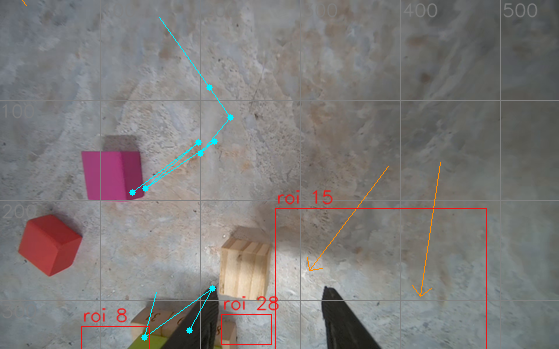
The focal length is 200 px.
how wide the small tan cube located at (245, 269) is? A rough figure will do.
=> 3 cm
